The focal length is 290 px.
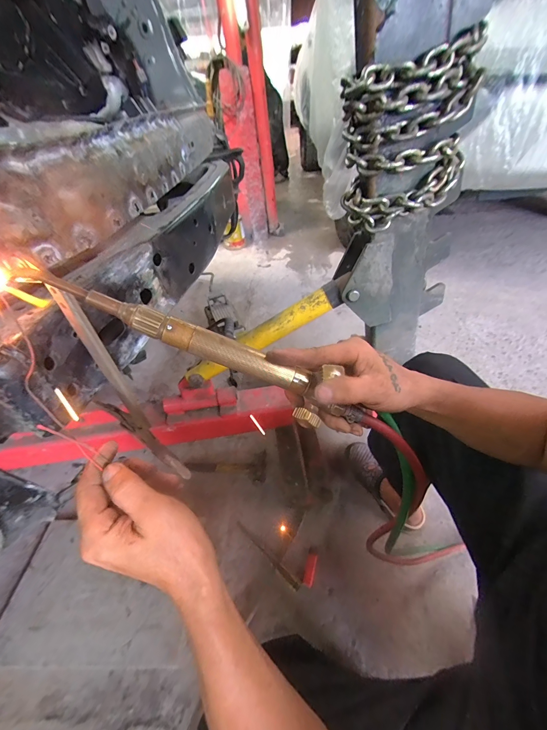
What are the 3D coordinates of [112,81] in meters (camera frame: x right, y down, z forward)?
(-0.550, -0.967, 1.004)

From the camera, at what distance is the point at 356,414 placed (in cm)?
30.8

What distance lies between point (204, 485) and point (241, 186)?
193.9 cm

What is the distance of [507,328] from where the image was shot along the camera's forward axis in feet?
4.290

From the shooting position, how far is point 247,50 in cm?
160.8

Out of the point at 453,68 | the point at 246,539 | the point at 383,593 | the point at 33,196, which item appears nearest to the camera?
the point at 33,196

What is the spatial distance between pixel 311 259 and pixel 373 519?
5.324ft

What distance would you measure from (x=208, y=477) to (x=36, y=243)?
754 mm

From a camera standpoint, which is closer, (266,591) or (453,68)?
(453,68)

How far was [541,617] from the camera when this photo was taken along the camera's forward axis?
357 millimetres

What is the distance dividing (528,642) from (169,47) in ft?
5.081

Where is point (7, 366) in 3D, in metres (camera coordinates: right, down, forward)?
(-0.237, 0.001, 0.262)

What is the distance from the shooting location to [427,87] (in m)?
0.426

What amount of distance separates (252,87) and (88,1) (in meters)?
1.092

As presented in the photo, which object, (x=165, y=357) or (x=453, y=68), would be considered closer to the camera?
(x=453, y=68)

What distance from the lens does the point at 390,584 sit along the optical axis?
0.675 metres

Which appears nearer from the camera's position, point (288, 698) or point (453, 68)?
point (288, 698)

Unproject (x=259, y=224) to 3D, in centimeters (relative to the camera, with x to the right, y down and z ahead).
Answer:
(-10.2, -103.7, 217.0)

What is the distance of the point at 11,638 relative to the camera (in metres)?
0.639

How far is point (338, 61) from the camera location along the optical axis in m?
1.701

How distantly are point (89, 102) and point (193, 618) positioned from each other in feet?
4.775

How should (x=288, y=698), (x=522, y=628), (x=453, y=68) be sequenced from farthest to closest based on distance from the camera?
(x=453, y=68) > (x=522, y=628) > (x=288, y=698)

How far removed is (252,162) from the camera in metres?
1.944
